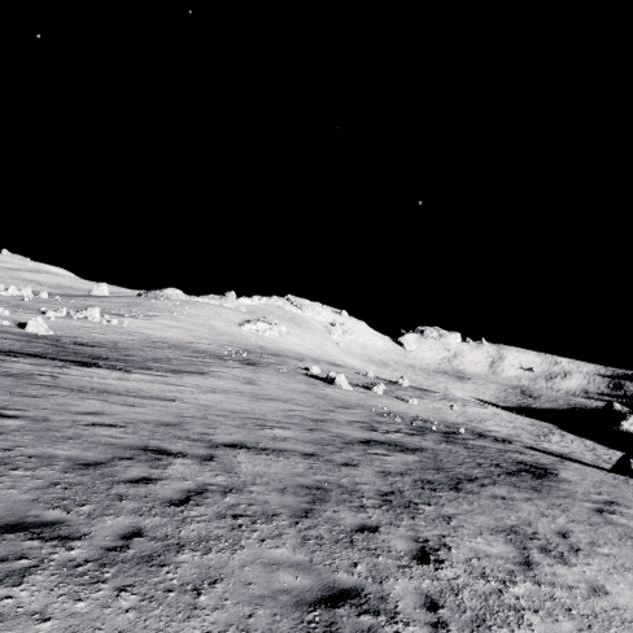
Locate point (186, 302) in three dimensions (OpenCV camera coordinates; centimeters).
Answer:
(-2464, -233, 7797)

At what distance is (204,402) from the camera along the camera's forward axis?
54.1 feet

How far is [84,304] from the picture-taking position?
57.0m

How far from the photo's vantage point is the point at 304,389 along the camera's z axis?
2973cm

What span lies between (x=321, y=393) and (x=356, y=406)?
3918mm

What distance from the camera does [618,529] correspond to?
1095cm

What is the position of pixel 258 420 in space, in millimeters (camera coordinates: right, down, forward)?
(-2097, 3813, 15051)

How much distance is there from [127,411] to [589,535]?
497 inches

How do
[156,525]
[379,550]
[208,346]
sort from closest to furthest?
1. [156,525]
2. [379,550]
3. [208,346]

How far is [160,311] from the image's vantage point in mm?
63886

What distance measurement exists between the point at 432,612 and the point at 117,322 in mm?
46791

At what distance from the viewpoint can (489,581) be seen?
6.70m

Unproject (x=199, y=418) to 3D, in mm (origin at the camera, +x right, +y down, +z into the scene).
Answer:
(-3829, 3351, 13539)

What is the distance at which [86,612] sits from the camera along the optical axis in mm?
4129

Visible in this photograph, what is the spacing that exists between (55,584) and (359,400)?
27.4m

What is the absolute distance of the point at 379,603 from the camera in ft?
17.4

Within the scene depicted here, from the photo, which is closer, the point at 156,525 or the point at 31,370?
the point at 156,525

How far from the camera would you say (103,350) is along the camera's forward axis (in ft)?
91.1

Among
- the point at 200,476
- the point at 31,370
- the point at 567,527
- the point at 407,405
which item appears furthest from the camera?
the point at 407,405

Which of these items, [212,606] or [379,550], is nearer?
[212,606]

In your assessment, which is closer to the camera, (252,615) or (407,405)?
(252,615)

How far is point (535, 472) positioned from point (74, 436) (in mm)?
15462

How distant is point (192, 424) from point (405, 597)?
8.45 meters
